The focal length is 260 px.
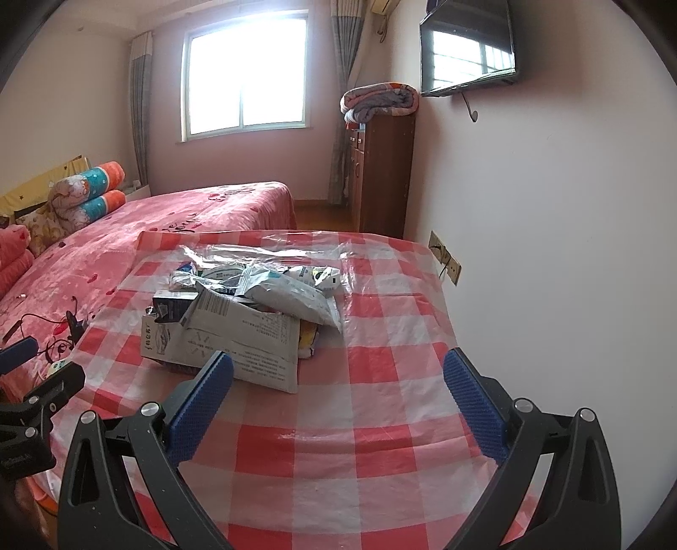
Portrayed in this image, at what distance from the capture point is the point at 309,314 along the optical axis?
1.041 feet

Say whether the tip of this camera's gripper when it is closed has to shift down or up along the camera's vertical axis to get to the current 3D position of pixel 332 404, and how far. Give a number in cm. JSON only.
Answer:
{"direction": "down", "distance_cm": 9.4}

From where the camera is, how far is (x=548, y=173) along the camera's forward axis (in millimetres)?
439

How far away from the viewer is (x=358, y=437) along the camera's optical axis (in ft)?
0.723

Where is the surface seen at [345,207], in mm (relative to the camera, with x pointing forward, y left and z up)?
(2591, -48, 747)

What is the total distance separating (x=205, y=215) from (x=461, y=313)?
3.848 feet

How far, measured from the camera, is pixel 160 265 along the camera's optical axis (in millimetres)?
471

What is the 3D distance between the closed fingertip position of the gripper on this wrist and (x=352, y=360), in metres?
0.185

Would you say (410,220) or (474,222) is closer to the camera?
(474,222)

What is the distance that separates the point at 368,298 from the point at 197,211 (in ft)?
3.594

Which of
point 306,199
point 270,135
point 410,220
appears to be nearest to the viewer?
point 410,220

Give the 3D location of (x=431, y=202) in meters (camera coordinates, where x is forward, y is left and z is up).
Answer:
(1.219, -0.458, 0.390)

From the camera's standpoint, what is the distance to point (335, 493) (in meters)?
0.171

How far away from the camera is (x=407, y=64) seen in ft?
4.185

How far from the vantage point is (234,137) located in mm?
2237

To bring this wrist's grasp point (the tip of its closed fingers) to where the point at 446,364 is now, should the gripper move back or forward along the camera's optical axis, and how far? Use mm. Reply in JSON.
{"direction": "back", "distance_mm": 22}

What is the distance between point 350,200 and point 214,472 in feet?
7.359

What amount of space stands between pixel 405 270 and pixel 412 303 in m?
0.101

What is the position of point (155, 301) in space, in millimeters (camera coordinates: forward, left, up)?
(232, 203, -23)

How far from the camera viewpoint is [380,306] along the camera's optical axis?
389 mm

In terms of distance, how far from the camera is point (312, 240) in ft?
1.829

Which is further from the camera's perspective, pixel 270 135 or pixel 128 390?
pixel 270 135

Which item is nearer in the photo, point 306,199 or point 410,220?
point 410,220

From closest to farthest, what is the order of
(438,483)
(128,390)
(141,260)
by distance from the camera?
(438,483)
(128,390)
(141,260)

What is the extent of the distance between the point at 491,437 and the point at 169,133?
3.270 metres

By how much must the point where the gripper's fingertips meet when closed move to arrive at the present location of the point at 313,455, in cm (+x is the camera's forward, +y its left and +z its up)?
(7.3, 2.7, -12.7)

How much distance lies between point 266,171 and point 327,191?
67.5cm
